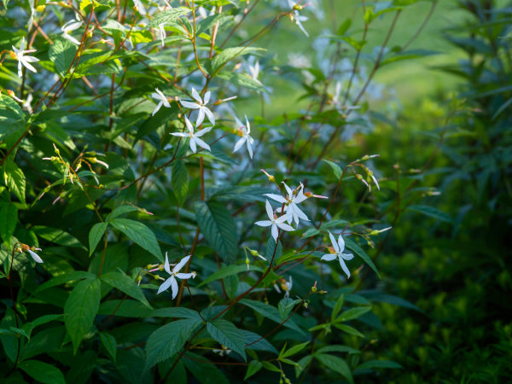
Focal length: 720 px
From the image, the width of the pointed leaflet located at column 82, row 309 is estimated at 26 millimetres.
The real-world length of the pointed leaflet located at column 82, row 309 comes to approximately 59 millimetres.
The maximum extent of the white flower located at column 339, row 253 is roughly 39 millimetres.
